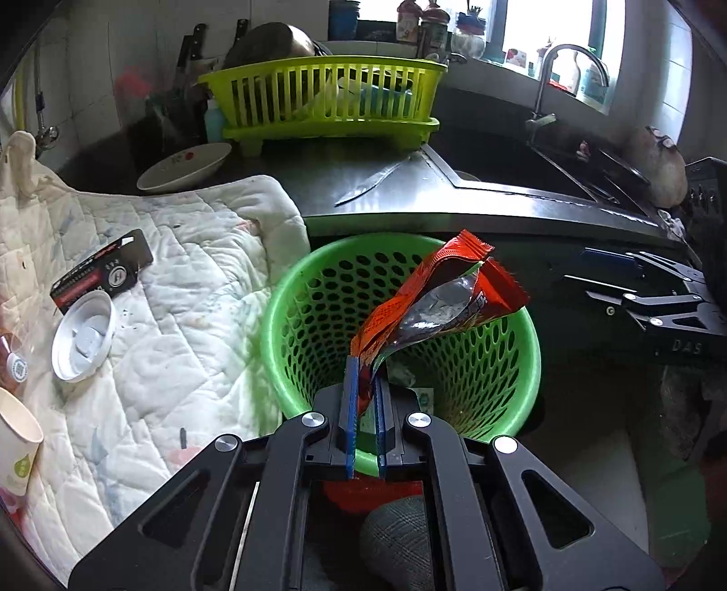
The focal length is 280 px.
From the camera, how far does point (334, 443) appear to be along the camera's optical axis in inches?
2.86

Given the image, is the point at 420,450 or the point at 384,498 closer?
the point at 420,450

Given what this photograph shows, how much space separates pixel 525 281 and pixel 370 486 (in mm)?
423

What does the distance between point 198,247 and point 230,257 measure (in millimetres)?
43

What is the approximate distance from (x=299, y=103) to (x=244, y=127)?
103mm

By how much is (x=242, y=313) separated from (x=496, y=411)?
0.835ft

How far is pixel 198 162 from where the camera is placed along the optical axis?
417 millimetres

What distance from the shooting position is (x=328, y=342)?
39.2cm

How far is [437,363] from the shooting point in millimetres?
422

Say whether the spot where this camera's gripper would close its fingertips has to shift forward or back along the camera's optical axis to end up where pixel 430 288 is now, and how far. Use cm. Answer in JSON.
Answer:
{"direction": "back", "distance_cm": 2.4}

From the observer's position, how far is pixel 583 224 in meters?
0.368

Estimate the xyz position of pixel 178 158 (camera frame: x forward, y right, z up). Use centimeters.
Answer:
(41.3, -36.8, 26.6)

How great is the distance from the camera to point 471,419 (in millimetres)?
283

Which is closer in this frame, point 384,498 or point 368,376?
point 368,376

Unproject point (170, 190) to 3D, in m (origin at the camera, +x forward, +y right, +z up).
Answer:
(0.325, -0.295, 0.156)

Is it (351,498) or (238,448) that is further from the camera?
(351,498)

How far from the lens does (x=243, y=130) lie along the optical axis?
38.2cm

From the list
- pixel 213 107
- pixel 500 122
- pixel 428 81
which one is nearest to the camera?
pixel 428 81

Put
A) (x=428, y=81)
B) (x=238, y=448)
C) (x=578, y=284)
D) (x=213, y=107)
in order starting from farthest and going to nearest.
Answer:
(x=213, y=107) → (x=428, y=81) → (x=578, y=284) → (x=238, y=448)

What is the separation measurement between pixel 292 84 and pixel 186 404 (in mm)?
455

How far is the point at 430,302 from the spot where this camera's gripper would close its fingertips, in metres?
0.047

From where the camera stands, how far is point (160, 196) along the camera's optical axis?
318 millimetres

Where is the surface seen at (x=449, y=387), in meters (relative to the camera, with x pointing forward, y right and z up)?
(0.391, 0.124, -0.140)

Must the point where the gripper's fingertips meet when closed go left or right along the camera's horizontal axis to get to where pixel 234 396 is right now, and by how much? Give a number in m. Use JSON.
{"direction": "left", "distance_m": 0.098}

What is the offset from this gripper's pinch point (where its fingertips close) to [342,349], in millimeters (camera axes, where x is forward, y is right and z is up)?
(302, -36, -52)

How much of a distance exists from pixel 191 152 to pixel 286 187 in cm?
28.5

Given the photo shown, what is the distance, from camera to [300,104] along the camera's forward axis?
37.5 cm
